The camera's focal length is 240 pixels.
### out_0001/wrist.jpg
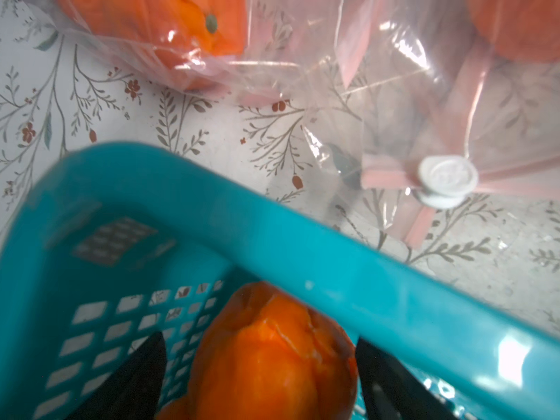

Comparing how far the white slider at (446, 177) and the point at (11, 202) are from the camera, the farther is the point at (11, 202).
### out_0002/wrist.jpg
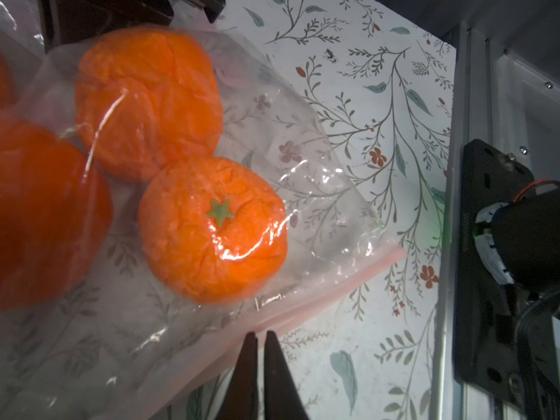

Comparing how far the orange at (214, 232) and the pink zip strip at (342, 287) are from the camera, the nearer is the orange.
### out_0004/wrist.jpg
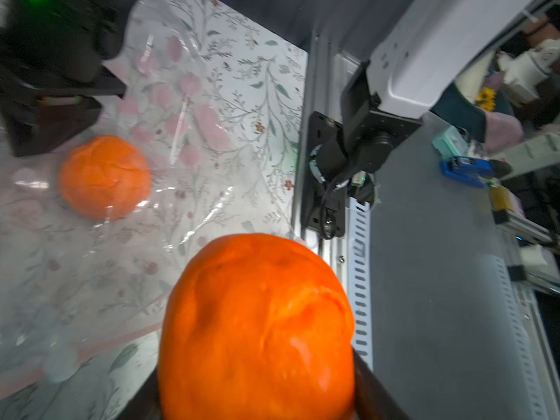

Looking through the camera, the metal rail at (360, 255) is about 0.36 m away.
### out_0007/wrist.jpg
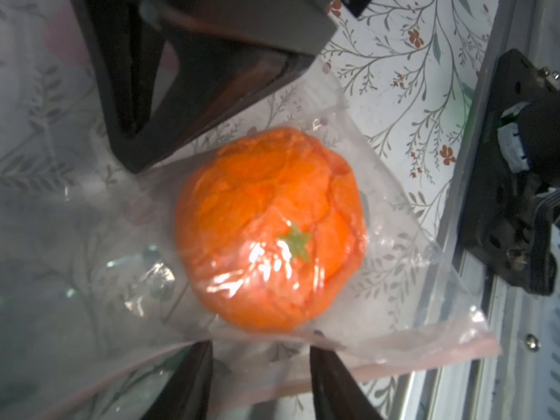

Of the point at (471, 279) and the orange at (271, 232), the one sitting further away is the point at (471, 279).
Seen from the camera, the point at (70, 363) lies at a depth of 0.08 m.
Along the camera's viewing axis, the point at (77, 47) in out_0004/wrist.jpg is 0.15 m out.
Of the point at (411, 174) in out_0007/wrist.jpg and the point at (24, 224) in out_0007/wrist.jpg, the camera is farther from the point at (411, 174) in out_0007/wrist.jpg.
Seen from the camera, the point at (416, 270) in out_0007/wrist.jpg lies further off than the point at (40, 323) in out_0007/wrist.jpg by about 0.07 m.
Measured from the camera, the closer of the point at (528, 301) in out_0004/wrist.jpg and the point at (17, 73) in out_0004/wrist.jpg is the point at (17, 73) in out_0004/wrist.jpg.
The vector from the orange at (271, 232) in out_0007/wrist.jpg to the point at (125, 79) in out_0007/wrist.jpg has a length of 0.07 m.
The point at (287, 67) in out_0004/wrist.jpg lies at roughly 0.43 m from the camera.
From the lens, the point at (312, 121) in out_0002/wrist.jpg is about 0.20 m away.
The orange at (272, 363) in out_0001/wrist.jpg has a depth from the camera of 0.08 m.
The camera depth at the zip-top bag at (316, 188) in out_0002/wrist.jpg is 0.17 m.
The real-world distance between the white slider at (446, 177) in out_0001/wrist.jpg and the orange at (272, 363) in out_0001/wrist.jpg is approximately 0.08 m.
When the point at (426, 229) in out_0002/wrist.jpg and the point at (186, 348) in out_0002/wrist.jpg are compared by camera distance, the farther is the point at (426, 229) in out_0002/wrist.jpg.
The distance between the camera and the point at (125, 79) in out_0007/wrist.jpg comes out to 0.07 m.
